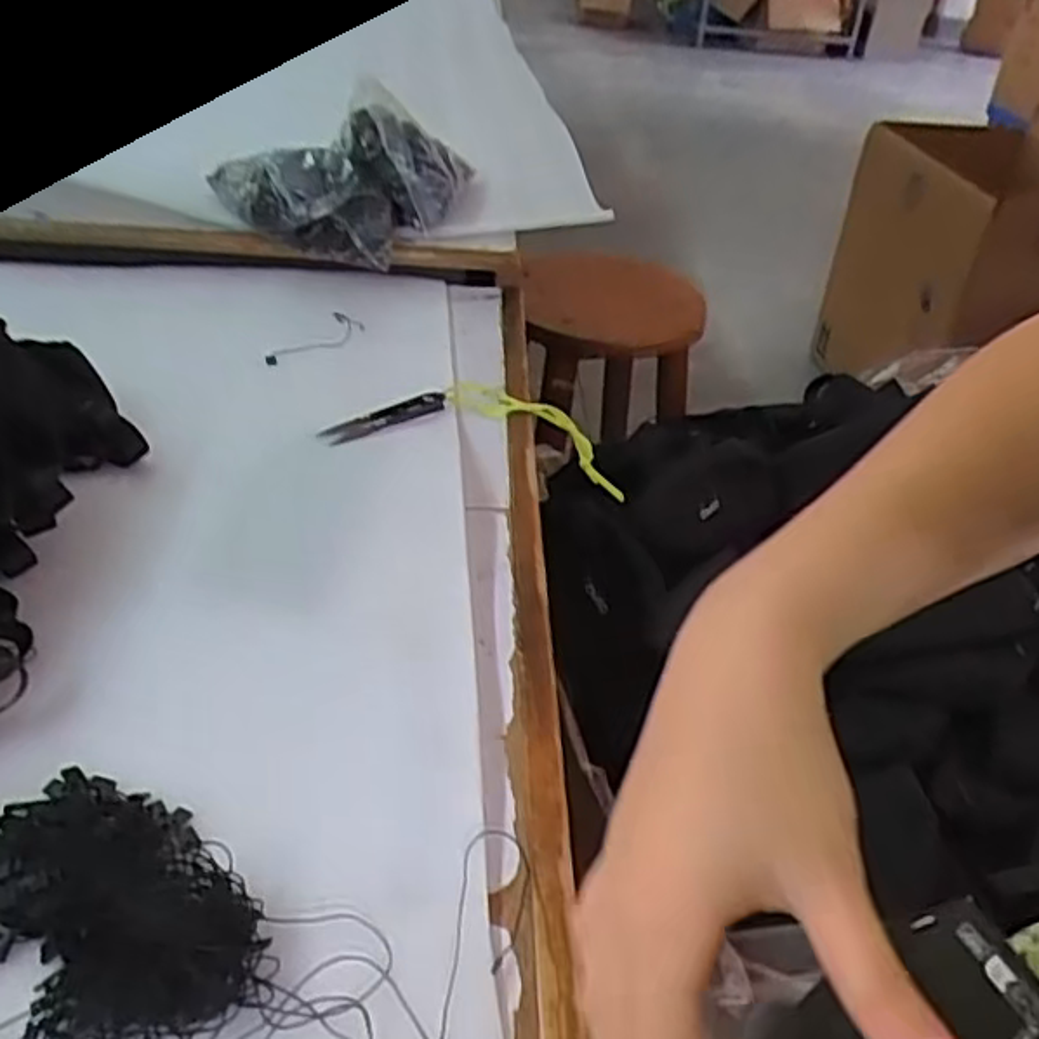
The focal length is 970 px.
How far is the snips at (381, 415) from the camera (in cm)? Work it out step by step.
Edge pixels: (320, 439), (447, 396)
Physical size ≈ 8.8 cm
Size in the image = sqrt((447 - 320)^2 + (439 - 396)^2) = 134 px
Depth = focal length * physical size / size in the image = 970 * 8.8 / 134 = 63.7 cm
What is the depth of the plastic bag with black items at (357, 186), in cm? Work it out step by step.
Edge pixels: (248, 227), (401, 105)
Physical size ≈ 16.3 cm
Size in the image = sqrt((401 - 248)^2 + (227 - 105)^2) = 196 px
Depth = focal length * physical size / size in the image = 970 * 16.3 / 196 = 80.7 cm
